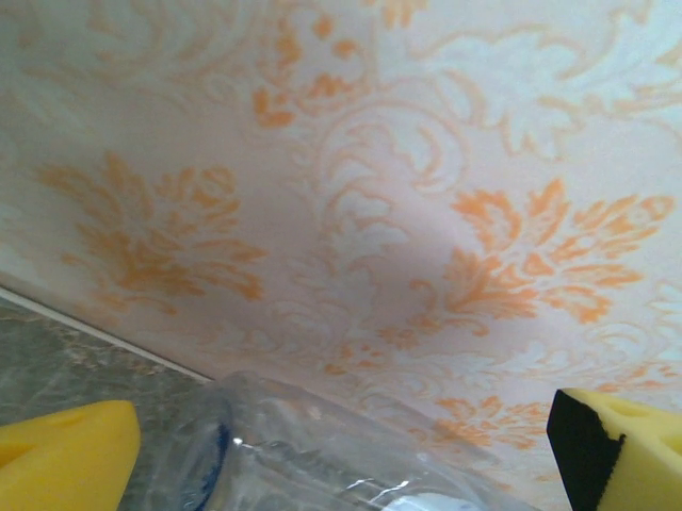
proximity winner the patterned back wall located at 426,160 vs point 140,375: patterned back wall located at 426,160
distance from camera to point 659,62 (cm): 7
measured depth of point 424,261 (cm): 10
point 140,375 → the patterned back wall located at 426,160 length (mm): 99
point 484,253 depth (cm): 10
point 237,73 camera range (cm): 7
